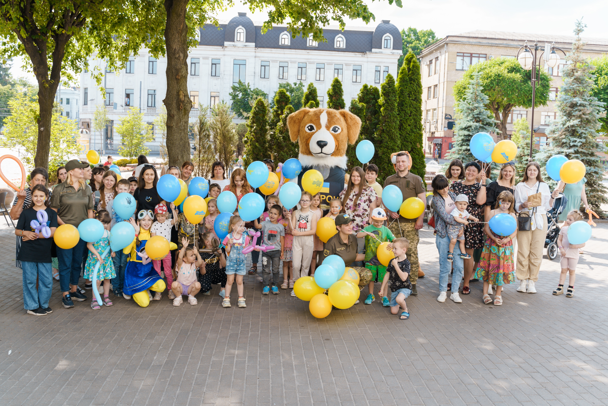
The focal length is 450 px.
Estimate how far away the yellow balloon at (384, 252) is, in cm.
641.0
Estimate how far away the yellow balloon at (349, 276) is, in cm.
618.4
